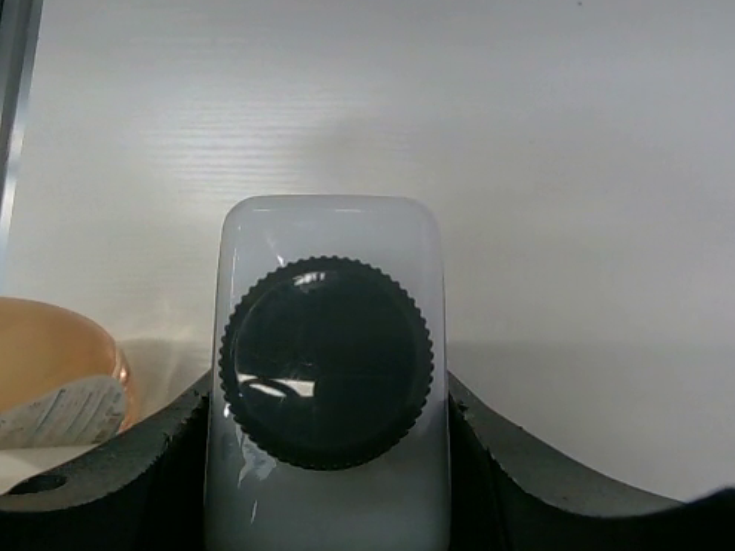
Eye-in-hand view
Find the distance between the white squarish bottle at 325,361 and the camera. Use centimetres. 9.6 centimetres.
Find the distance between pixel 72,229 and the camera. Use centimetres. 29.4 centimetres.
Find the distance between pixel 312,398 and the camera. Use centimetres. 9.5 centimetres.
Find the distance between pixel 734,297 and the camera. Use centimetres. 27.6 centimetres.
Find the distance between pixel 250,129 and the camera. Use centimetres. 30.5 centimetres.
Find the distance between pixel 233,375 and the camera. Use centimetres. 9.7 centimetres.
